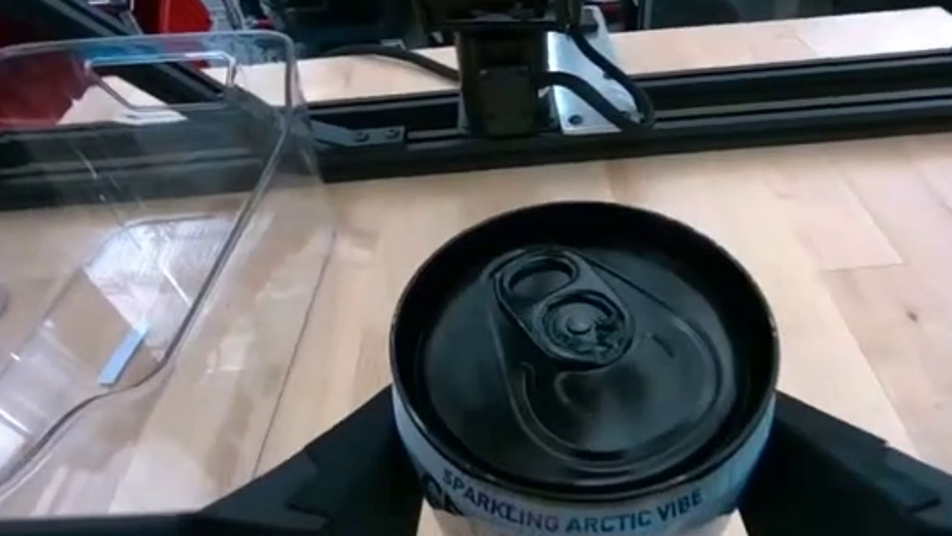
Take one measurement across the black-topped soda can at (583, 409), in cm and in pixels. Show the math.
Actual size ≈ 4.8 cm
Edge pixels: (395, 409), (771, 409)
Size in the image = 771 - 395 = 376 px
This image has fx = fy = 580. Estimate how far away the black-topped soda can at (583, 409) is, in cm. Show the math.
Depth = focal length · actual size / size in the image = 580 · 4.8 / 376 = 7.4 cm
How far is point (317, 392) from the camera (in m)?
0.27
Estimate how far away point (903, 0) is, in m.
2.03
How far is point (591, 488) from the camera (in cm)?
6.7
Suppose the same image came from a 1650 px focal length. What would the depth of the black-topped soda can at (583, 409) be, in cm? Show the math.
Depth = focal length · actual size / size in the image = 1650 · 4.8 / 376 = 21.1 cm
